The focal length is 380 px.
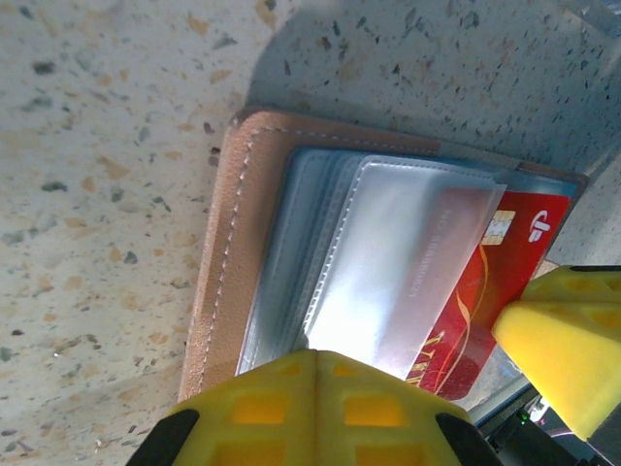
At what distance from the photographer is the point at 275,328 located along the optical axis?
0.083 m

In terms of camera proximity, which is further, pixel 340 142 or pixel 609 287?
pixel 609 287

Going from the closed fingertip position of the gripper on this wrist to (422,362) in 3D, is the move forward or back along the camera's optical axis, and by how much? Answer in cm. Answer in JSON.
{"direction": "forward", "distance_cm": 3.3}

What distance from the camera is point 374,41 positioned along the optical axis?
7.3cm

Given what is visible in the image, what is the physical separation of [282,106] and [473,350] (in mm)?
117

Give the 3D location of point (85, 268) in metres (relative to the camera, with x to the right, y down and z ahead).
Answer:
(-0.037, 0.006, 0.062)

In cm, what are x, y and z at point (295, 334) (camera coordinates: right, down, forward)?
(-0.3, 2.3, 8.5)

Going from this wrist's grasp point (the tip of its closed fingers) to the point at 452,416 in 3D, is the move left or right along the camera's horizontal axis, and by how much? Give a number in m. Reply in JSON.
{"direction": "right", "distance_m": 0.022}

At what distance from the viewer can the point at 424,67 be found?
0.277ft

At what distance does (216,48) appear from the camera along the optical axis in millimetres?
57

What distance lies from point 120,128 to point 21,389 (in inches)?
1.94

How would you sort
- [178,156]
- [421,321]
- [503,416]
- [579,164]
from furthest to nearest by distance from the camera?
[503,416], [579,164], [421,321], [178,156]

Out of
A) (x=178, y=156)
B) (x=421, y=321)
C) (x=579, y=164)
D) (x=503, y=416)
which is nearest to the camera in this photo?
(x=178, y=156)

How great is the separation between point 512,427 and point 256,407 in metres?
0.408

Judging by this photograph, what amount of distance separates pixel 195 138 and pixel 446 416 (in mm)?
61

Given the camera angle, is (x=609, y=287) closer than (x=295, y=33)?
No

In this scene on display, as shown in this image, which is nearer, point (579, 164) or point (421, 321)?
point (421, 321)

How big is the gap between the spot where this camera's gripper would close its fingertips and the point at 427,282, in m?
0.040

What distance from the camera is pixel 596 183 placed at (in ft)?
0.662

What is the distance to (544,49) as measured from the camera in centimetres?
11.0

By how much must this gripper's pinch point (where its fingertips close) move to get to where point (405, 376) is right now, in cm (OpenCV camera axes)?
(3.0, 1.4, 3.2)

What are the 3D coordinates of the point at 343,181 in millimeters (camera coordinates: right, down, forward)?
(6, -10, 71)

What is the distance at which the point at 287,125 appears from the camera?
65 millimetres

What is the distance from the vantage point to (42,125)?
0.161ft

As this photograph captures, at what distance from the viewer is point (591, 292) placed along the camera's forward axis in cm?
12.8
